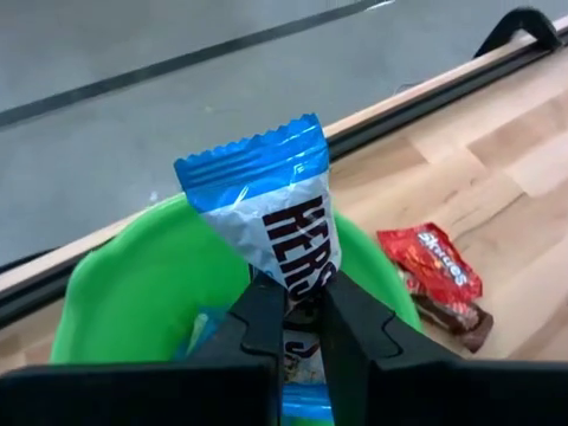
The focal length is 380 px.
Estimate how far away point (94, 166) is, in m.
1.344
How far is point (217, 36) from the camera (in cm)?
172.8
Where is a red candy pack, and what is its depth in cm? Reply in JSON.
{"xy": [417, 246], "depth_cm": 34.2}
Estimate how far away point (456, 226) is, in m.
0.370
